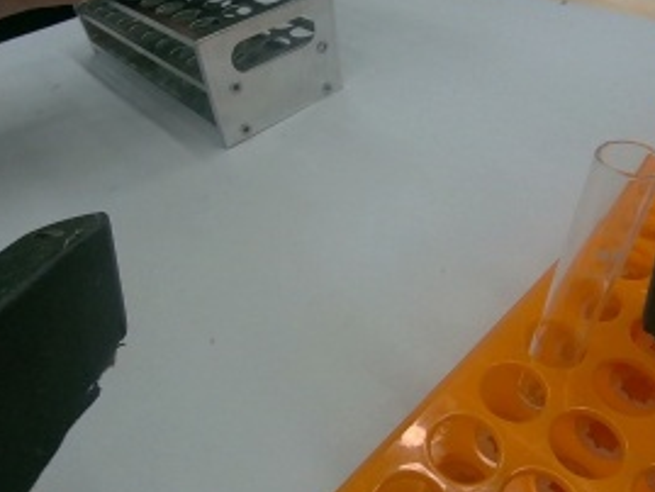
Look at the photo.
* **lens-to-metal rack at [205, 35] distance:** 30.5 centimeters
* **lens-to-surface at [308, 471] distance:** 19.1 centimeters
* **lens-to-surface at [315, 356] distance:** 22.5 centimeters
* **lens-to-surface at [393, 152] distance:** 32.2 centimeters
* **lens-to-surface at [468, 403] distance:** 14.9 centimeters
